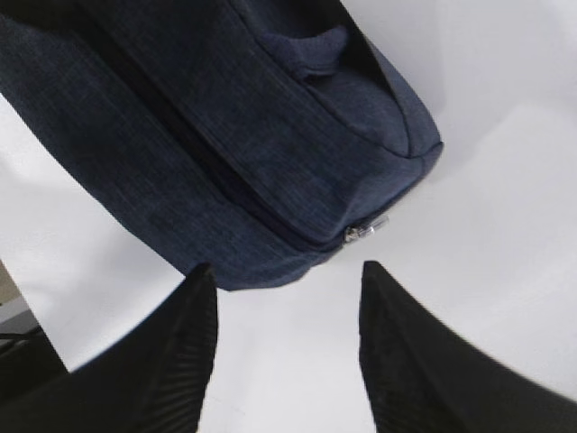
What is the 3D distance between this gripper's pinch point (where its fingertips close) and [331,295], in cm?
23.9

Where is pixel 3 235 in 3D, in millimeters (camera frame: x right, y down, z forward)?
(-265, 33, 411)

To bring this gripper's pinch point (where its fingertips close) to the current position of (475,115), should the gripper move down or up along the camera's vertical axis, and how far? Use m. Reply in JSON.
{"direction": "up", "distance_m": 0.090}

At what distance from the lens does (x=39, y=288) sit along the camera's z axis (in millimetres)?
401

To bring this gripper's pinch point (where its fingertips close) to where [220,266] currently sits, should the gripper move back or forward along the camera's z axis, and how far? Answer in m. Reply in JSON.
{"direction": "forward", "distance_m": 0.088}

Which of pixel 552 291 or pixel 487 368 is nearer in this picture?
pixel 487 368

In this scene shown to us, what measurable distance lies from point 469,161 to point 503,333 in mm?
129

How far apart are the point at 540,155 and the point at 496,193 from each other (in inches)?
1.64

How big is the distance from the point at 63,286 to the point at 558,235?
40.6 cm

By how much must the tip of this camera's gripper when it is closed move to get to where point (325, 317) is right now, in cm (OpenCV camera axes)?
(2.9, 6.8, 23.1)

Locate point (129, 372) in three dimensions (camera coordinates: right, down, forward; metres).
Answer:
(-0.026, 0.027, 0.071)

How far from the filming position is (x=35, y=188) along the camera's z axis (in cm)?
40.9

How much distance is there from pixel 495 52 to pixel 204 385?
33.4cm

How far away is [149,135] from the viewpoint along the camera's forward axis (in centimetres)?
20.1

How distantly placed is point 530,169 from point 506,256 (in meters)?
0.067

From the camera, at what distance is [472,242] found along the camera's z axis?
336 mm

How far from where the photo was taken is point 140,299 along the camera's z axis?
1.256 feet

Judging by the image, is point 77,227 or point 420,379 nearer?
point 420,379

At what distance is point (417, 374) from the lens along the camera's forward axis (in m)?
0.072

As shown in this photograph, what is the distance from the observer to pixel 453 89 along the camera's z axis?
0.345 meters

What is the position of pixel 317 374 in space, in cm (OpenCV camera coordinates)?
(2.1, 13.7, 35.0)

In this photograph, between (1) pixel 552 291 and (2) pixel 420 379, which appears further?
(1) pixel 552 291

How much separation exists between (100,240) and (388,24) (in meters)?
0.305

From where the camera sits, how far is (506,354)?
12.87 inches

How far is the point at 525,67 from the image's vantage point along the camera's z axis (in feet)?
1.103
